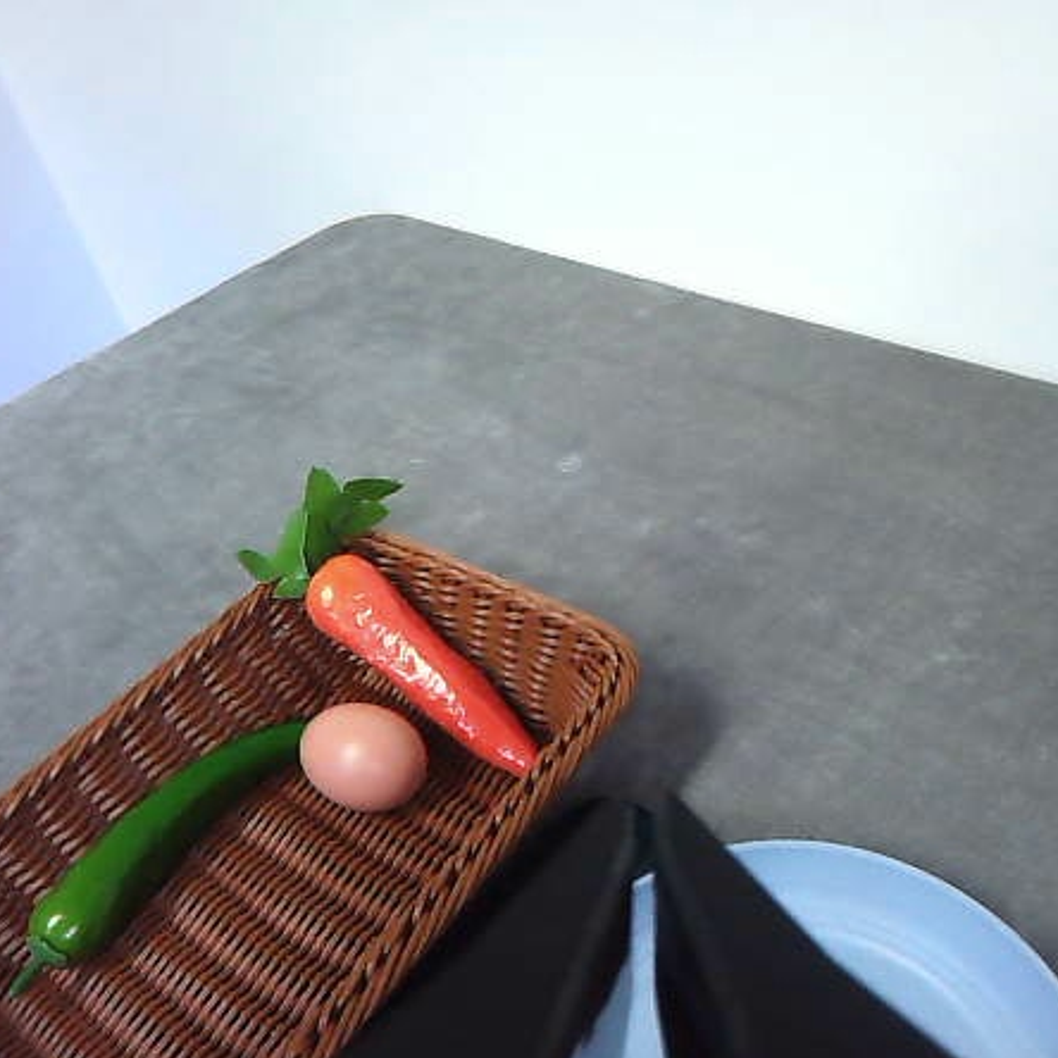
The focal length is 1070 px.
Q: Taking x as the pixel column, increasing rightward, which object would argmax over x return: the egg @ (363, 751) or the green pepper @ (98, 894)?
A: The egg.
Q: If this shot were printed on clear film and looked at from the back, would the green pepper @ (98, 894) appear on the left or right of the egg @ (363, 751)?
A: Right.
